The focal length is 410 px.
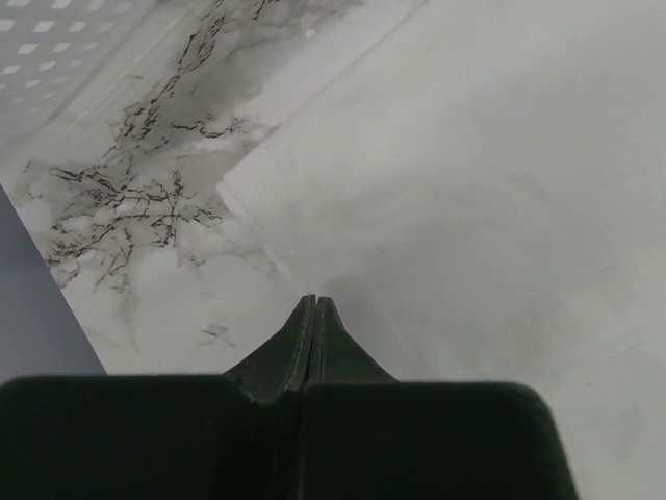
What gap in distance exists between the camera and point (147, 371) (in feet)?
0.71

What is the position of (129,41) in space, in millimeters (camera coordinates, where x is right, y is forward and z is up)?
(-85, 166, 88)

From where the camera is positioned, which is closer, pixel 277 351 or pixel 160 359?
pixel 277 351

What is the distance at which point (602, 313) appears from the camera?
13.4 cm

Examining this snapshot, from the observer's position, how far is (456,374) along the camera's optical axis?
0.16m

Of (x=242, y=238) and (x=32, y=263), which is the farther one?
(x=32, y=263)

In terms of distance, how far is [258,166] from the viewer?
0.537 ft

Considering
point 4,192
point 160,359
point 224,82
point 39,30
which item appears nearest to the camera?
point 39,30

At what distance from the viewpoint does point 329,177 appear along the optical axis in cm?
15.5

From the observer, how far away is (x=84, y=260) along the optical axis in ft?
0.69

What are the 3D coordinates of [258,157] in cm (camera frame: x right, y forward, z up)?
(-3.1, 16.3, 3.9)

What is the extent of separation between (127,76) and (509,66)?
15.2 cm

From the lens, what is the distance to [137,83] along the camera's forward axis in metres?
0.17

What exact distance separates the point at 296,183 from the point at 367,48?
5.5cm

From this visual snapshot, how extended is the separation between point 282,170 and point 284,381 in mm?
104

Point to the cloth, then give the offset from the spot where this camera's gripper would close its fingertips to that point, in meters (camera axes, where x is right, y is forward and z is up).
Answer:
[467,188], offset (0.051, -0.011, 0.041)

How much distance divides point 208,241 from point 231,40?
8.2 centimetres

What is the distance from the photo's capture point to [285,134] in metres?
0.16
